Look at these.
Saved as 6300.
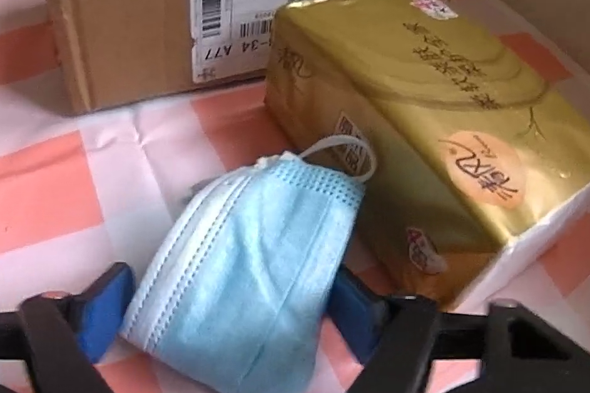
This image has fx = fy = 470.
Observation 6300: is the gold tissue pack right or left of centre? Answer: Right
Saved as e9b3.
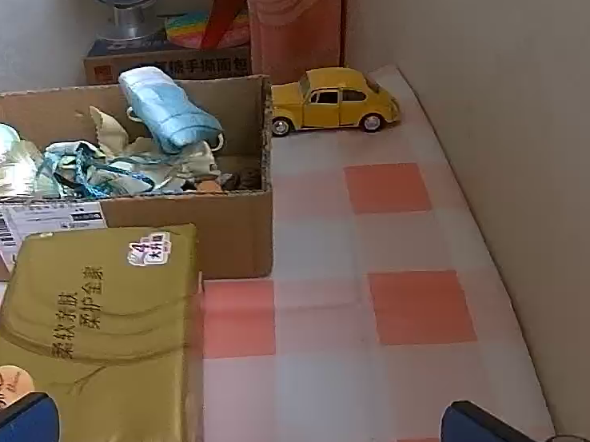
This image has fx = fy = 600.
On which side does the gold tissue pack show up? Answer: Left
